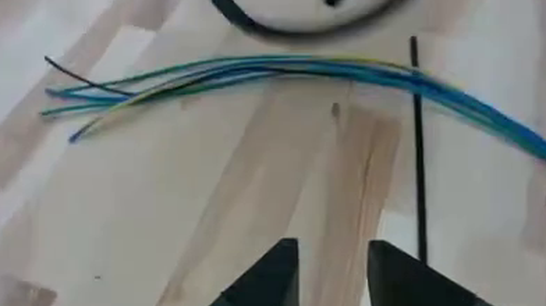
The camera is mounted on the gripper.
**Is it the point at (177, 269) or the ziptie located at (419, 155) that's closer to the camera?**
The point at (177, 269) is closer to the camera.

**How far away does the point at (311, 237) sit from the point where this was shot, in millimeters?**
About 247 mm from the camera.

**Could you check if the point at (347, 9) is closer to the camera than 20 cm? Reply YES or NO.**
NO

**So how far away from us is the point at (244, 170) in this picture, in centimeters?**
27.3 cm, roughly.

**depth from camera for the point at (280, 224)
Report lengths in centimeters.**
25.2 cm, roughly.

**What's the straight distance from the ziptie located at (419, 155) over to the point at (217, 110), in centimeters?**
roughly 13.4 cm

